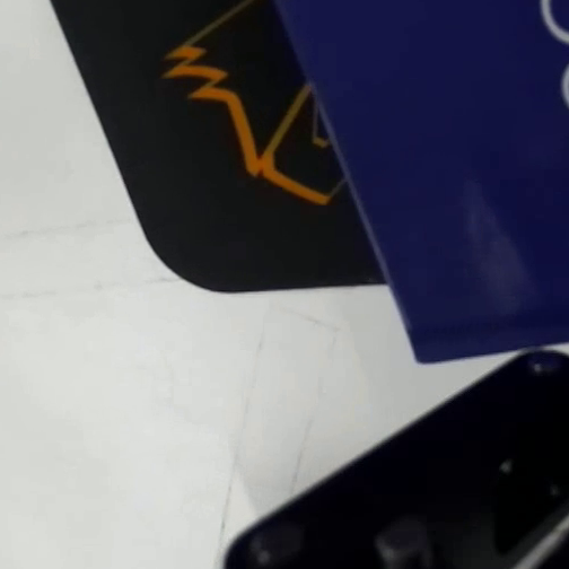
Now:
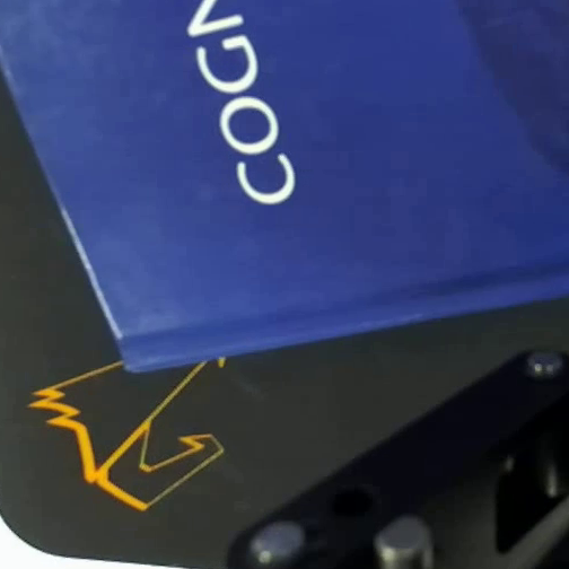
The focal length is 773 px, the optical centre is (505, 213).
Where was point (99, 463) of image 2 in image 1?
[262, 146]
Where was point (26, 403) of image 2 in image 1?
[160, 74]
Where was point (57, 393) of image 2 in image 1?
[195, 50]
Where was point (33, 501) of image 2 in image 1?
[188, 218]
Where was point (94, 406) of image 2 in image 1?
[244, 63]
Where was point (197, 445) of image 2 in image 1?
hidden
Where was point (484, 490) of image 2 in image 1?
on the gripper
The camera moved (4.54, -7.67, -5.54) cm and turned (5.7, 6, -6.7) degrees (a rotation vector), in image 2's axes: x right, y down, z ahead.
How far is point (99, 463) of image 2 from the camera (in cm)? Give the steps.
Same point in image 1: (262, 146)
Lens distortion: small
Without the rotation = (262, 146) rotated by (-5.7, -6, 6.7) degrees = (177, 188)
Disparity in y = 188 - 463 = -275 px
Pixels from centre = 188 - 213 = -25 px
Depth = (focal length * move down - pixels from centre * move ahead) / disparity = (773 * (-7.67) - (-25) * (-5.54)) / (-275) = (-5928.91 - 138.5) / (-275) = -6067.41 / (-275) = 22.1 cm
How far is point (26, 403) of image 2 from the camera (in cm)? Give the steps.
Same point in image 1: (160, 74)
Lens distortion: small
Without the rotation = (160, 74) rotated by (-5.7, -6, 6.7) degrees = (80, 102)
Disparity in y = 102 - 403 = -301 px
Pixels from centre = 102 - 213 = -111 px
Depth = (focal length * move down - pixels from centre * move ahead) / disparity = (773 * (-7.67) - (-111) * (-5.54)) / (-301) = (-5928.91 - 614.94) / (-301) = -6543.85 / (-301) = 21.7 cm
